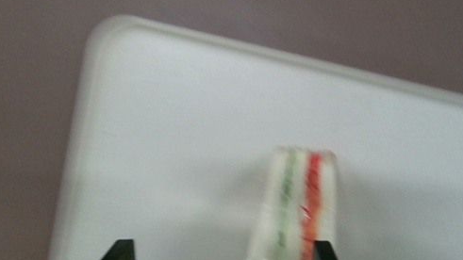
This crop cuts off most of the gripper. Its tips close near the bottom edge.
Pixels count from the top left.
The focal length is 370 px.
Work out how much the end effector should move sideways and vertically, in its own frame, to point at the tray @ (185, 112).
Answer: The gripper should go 4.4 cm left and 4.6 cm up.
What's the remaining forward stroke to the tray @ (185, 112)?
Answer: 15.0 cm in the pointing direction.
